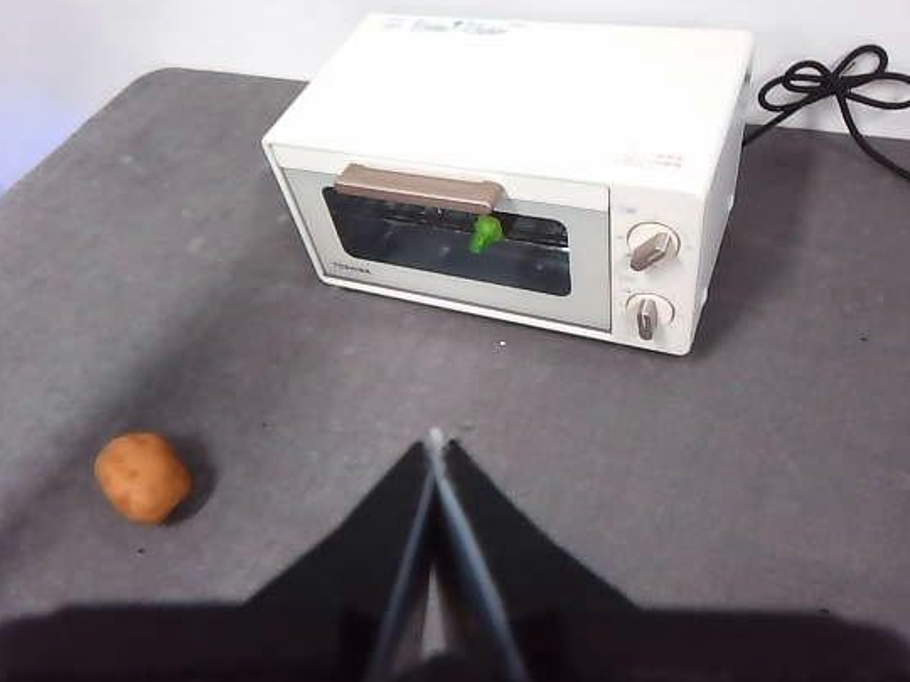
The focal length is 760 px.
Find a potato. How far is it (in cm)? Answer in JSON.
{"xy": [144, 474], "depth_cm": 61.3}
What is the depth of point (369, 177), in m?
0.601
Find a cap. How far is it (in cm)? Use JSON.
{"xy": [482, 231], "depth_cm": 62.5}
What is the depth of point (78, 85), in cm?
131.0
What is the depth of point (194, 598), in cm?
59.3
